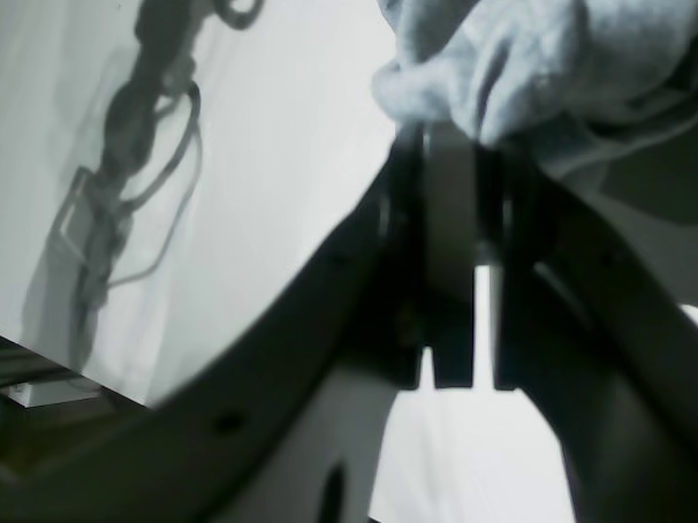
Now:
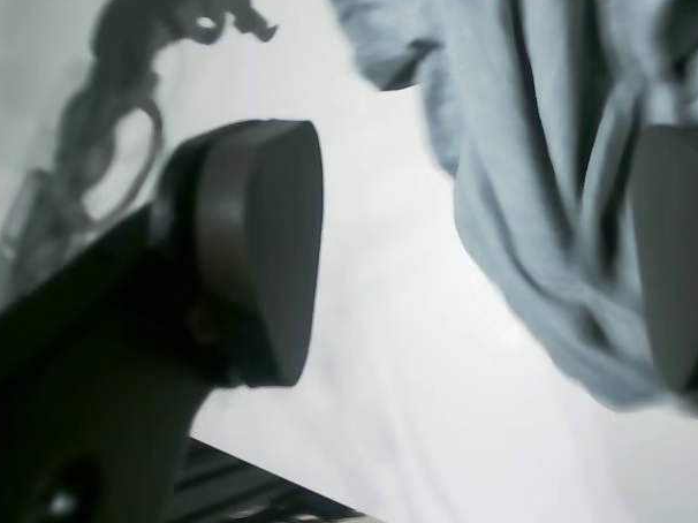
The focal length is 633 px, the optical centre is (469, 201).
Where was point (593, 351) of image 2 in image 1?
hidden
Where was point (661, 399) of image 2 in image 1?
out of view
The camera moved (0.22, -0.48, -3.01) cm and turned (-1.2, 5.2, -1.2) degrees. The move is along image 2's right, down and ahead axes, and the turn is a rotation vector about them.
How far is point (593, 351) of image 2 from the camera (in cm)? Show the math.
Same point in image 1: hidden, so can't triangulate
Depth by eye ≈ 31.9 cm
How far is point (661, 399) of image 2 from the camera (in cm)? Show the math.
Same point in image 1: out of view, so can't triangulate
Depth by eye ≈ 30.3 cm
